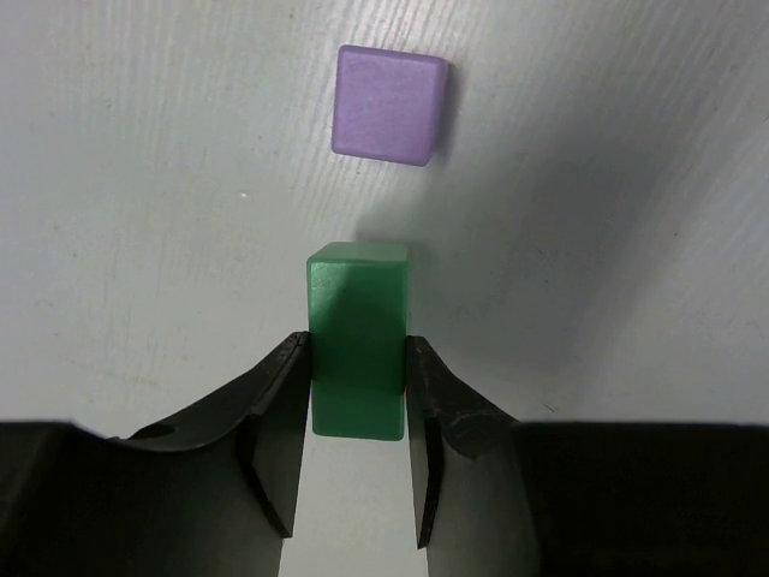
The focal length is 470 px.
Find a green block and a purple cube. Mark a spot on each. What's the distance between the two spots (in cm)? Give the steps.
Green block: pixel (356, 279), depth ≈ 13.2 cm
Purple cube: pixel (388, 102), depth ≈ 13.2 cm
Difference in the image plane ≈ 5.0 cm
Depth difference = 13.2 - 13.2 = 0.0 cm
Straight-line distance = √(difference in the image plane² + depth difference²) = √(5.0² + 0.0²) = 5.0 cm
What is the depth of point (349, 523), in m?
0.25
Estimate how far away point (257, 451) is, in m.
0.08
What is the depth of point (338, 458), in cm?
23.4
